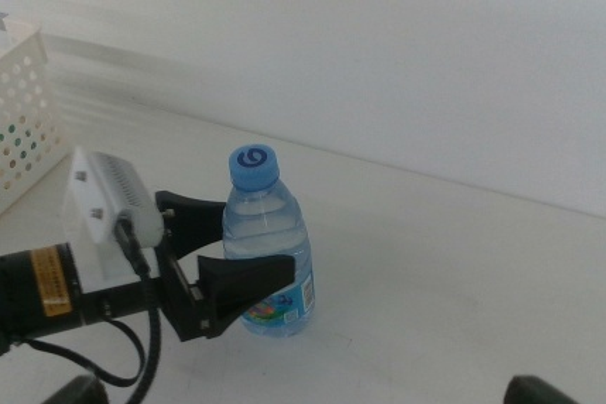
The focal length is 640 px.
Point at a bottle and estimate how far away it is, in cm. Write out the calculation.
Location: (264, 230)
Edge pixels: (225, 250), (307, 232)
Size in pixels = √((307 - 225)² + (250 - 232)²) = 84 px
True size ≈ 5.7 cm
Depth = focal length × true size / size in pixels = 640 × 5.7 / 84 = 43.4 cm
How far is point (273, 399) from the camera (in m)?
0.480
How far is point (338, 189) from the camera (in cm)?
64.3
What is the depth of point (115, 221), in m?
0.335
